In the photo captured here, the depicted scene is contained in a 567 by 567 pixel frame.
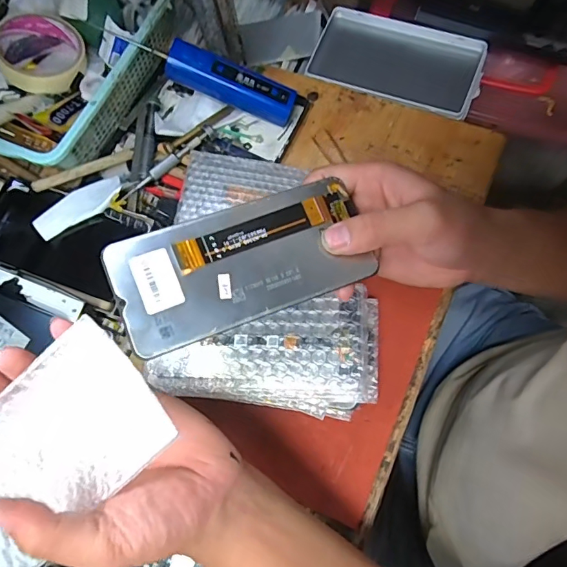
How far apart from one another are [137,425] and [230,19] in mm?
398

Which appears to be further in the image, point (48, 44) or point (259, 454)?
point (48, 44)

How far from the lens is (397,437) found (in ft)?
1.297

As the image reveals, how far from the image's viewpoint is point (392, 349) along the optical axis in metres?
0.413

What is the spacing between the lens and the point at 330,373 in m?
0.344

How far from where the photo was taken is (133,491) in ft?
0.790

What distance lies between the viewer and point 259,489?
28.3 centimetres

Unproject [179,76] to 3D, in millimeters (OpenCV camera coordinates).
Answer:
(-104, -207, 457)

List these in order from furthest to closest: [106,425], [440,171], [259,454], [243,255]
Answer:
[440,171]
[259,454]
[243,255]
[106,425]

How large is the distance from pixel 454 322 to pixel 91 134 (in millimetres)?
479

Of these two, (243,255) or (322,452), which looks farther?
(322,452)

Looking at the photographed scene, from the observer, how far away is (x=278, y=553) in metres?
0.272

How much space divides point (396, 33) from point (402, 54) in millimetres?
27

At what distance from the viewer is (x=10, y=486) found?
0.252 m

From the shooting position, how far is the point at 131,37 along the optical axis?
45.3 cm

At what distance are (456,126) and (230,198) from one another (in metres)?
0.245

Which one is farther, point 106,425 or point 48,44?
point 48,44

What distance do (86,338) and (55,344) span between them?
0.060 ft

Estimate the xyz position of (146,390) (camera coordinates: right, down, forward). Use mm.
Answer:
(-77, 60, 254)

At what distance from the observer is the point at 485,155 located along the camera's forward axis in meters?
0.460

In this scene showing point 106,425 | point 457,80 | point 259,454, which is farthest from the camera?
point 457,80

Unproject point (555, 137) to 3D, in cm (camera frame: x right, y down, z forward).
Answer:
(29.4, -15.8, 49.2)

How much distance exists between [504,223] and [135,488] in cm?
28.2
